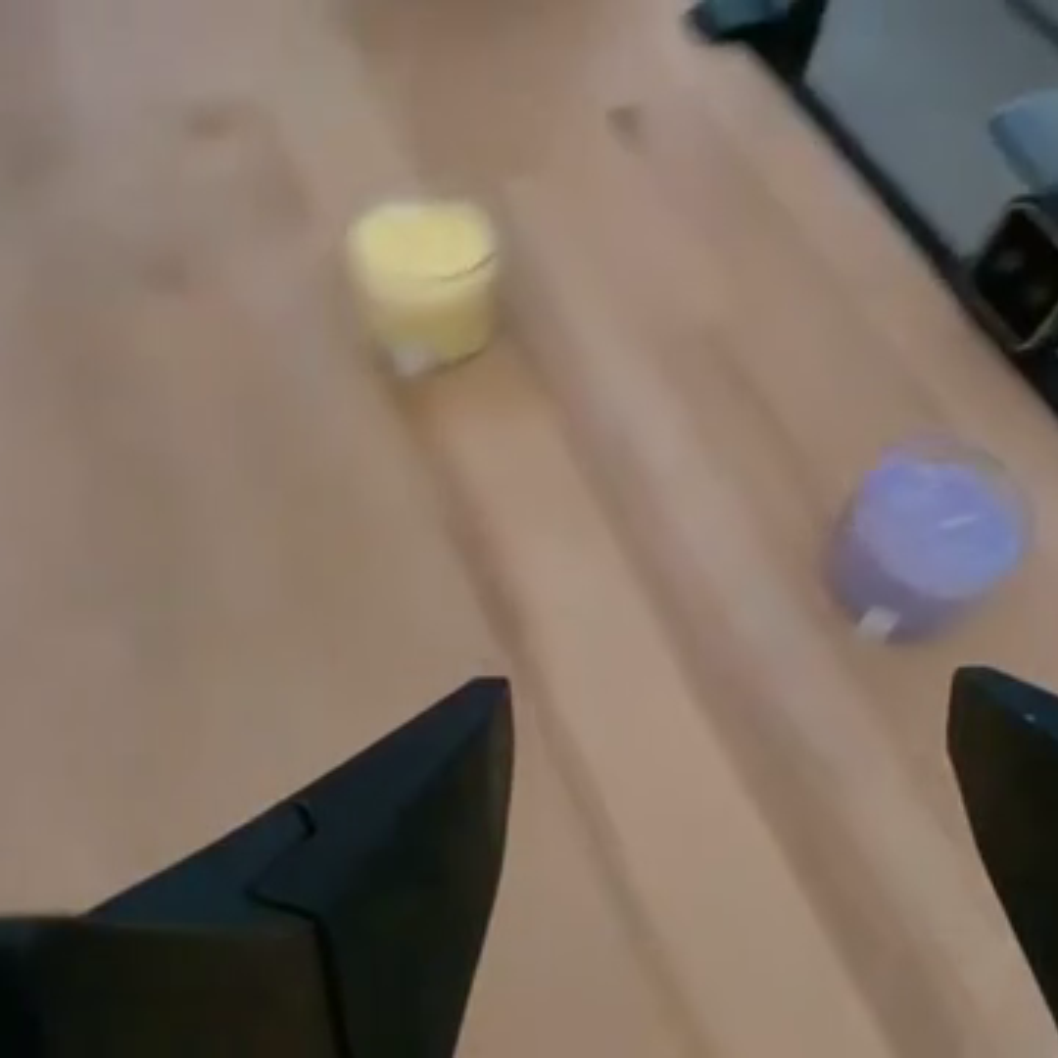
In Hebrew reading order, which of the purple candle cup at [930, 530] or the yellow candle cup at [424, 277] would be read first?
the purple candle cup

Taking image rows numbered from the bottom, is the row of the purple candle cup at [930, 530] minus the row of the yellow candle cup at [424, 277] negative or positive?
negative

Rotating the picture 90 degrees counterclockwise, which would sit farther left, the purple candle cup at [930, 530] or the yellow candle cup at [424, 277]?
the yellow candle cup

If someone pokes the left side of the purple candle cup at [930, 530] from the camera's perspective, does it slide closer or farther with respect to the yellow candle cup at [424, 277]?
farther

